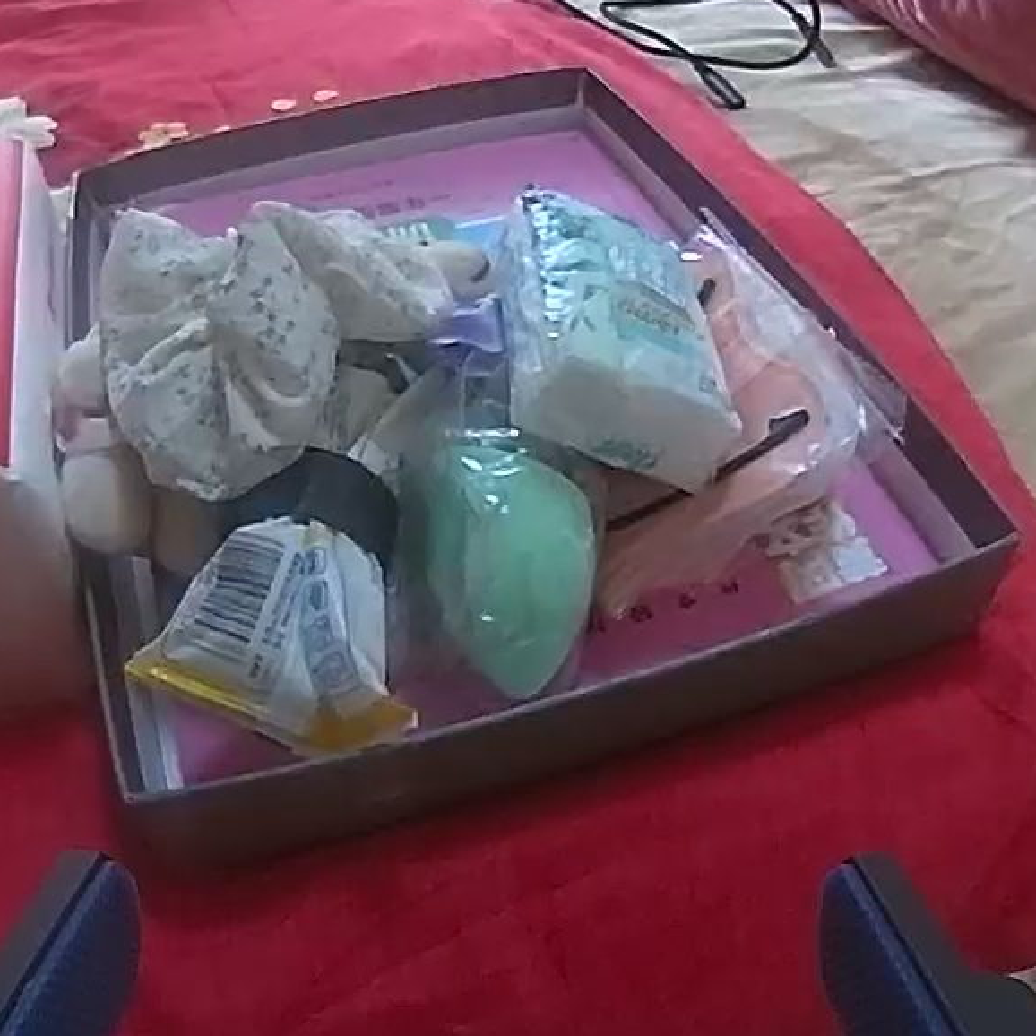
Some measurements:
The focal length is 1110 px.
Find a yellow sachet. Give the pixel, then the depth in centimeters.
(271, 638), 23 cm
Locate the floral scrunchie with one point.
(226, 352)
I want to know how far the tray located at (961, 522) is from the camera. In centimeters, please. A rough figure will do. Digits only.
28
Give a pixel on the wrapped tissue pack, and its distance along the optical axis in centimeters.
(630, 352), 24 cm
